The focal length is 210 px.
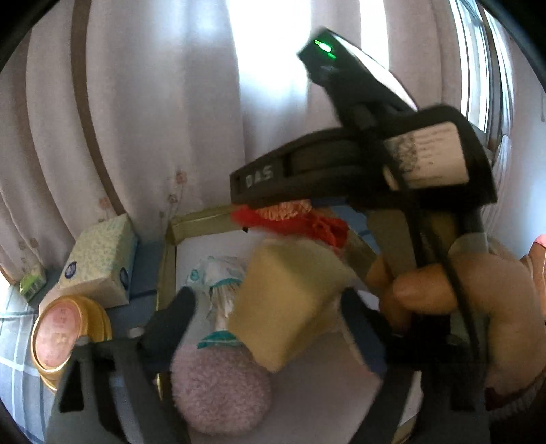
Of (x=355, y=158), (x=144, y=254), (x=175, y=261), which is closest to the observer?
(x=355, y=158)

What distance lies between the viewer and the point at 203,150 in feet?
0.79

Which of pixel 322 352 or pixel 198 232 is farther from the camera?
pixel 198 232

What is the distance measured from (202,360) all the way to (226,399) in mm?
31

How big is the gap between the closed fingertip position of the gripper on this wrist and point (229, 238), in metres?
0.15

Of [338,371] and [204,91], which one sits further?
[204,91]

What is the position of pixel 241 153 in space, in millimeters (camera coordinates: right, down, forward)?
(-34, -105, 261)

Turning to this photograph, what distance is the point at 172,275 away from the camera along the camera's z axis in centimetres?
20.7

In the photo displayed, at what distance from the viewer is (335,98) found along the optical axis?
7.0 cm

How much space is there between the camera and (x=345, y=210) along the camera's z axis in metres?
0.35

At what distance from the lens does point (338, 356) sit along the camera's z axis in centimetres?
15.2

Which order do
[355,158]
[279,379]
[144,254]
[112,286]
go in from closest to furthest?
[355,158]
[279,379]
[112,286]
[144,254]

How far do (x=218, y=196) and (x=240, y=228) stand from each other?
2.21 inches

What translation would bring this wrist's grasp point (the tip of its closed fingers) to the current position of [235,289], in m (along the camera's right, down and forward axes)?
(-0.024, 0.009, 0.028)

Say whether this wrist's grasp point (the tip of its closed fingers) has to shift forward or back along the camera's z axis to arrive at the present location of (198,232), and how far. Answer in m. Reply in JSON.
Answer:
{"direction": "forward", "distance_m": 0.139}

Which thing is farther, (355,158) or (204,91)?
(204,91)

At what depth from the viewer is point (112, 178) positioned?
0.22 metres

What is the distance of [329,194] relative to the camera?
72mm

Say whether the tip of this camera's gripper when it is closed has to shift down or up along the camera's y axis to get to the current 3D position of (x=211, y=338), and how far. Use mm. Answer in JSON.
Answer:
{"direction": "down", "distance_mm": 33}

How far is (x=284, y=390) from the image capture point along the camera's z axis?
0.13 m

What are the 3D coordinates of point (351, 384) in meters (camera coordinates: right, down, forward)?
(0.069, 0.124, 0.129)

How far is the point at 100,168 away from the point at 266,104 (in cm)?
23.9

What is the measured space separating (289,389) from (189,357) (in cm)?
8.1

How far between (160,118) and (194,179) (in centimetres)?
9.6

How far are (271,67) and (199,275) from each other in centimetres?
25.8

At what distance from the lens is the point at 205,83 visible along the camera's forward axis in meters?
0.19

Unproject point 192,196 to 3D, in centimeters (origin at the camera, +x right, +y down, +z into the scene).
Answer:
(-10.6, -5.1, 28.1)
